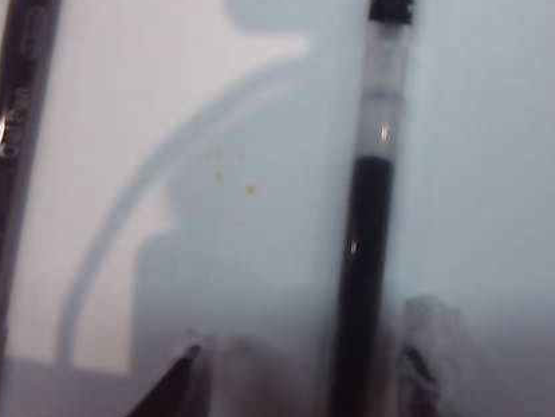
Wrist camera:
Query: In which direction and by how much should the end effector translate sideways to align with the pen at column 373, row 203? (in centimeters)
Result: Right by 1.1 cm
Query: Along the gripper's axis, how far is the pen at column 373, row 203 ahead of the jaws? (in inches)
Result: 0.9 in
